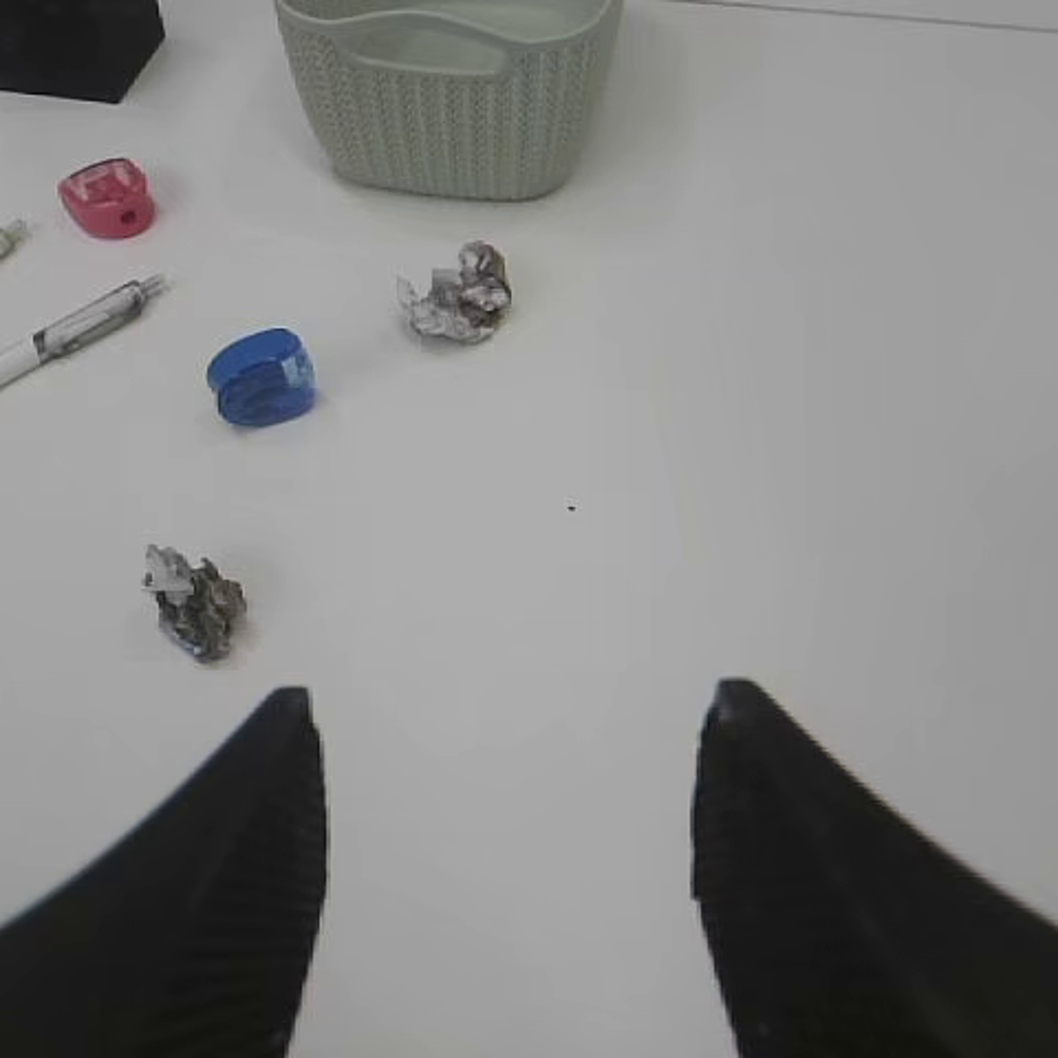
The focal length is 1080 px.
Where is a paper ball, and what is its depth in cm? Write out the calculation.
Location: (197, 602)
Edges: (146, 564), (233, 635)
Span in pixels = sqrt((233 - 146)^2 + (635 - 564)^2) = 112 px
Actual span: about 3.9 cm
Depth = focal length * actual span / span in pixels = 1080 * 3.9 / 112 = 37.6 cm
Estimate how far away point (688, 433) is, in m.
0.444
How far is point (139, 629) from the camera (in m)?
0.386
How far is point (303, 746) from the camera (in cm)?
10.4
